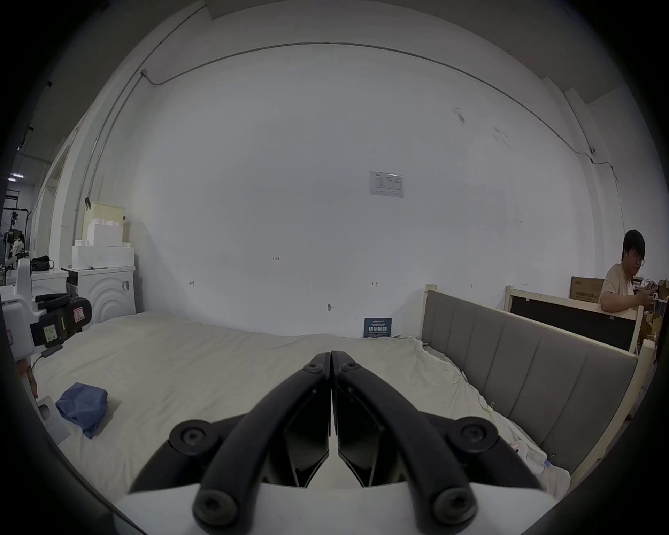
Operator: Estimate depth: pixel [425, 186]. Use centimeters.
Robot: About 117 centimeters
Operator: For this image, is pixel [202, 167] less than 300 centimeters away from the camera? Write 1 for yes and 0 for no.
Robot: 1
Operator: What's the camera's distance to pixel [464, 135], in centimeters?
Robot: About 116 centimeters
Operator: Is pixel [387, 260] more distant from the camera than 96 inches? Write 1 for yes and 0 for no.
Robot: 0
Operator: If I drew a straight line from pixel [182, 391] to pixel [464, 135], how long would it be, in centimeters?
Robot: About 231 centimeters
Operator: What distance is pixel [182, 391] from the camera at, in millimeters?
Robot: About 438 millimeters
